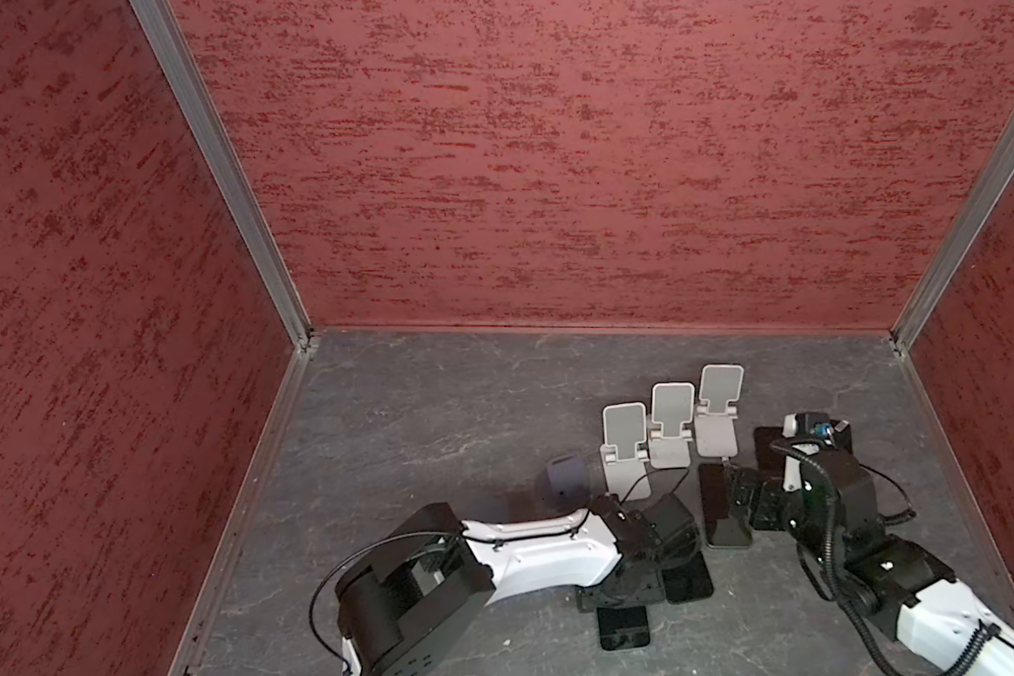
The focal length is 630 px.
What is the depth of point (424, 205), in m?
1.04
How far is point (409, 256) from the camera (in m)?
1.13
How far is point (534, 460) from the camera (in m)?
1.05
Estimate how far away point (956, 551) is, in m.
0.96
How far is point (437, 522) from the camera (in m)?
0.52
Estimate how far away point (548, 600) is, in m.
0.90
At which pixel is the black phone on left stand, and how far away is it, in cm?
(711, 508), 98.0 cm
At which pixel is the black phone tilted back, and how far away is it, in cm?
(700, 583), 90.4 cm
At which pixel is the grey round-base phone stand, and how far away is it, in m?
(566, 476), 0.955 m
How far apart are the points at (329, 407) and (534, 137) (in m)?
0.58
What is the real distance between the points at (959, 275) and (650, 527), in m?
0.80
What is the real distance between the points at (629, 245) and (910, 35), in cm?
49.2
